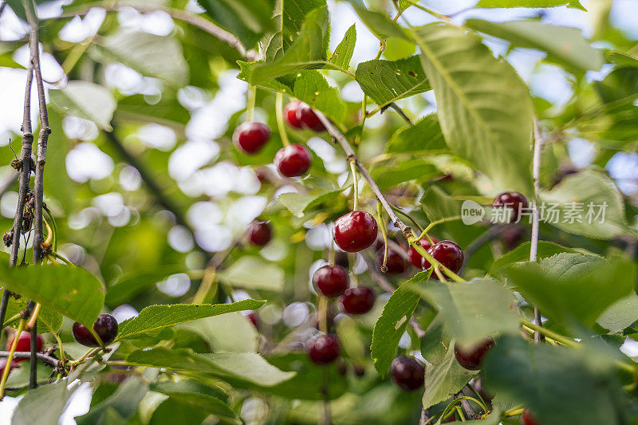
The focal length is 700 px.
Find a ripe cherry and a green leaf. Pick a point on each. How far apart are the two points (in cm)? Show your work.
Ripe cherry: pixel (99, 328), depth ~ 31.9 cm
Green leaf: pixel (479, 104), depth ~ 24.8 cm
Difference across the image ~ 18.1 cm
Depth difference = 31.9 - 24.8 = 7.1 cm
Total distance = sqrt(difference across the image**2 + depth difference**2) = sqrt(18.1**2 + 7.1**2) = 19.4 cm
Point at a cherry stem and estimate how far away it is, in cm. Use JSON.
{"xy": [383, 235], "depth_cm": 31.0}
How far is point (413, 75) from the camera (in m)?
0.312
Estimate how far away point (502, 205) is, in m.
0.400
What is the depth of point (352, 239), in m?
0.318
